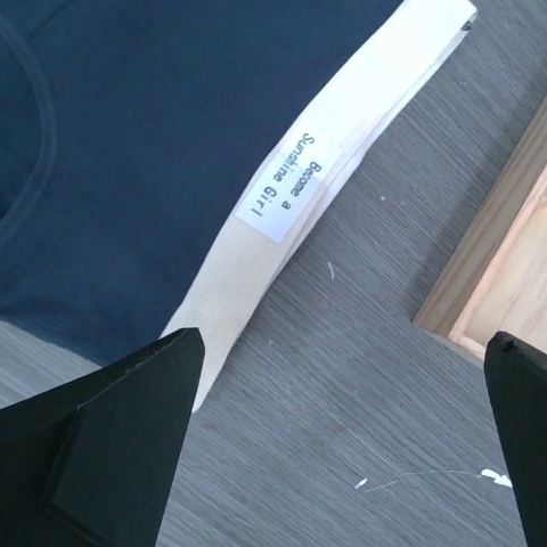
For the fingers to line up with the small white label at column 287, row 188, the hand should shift 2.8 centimetres to the left.
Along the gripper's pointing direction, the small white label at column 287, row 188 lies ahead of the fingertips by 11.8 centimetres.
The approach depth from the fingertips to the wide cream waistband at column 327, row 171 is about 13.1 centimetres.
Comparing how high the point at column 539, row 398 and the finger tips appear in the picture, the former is lower.
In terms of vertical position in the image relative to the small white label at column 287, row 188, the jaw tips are further down.
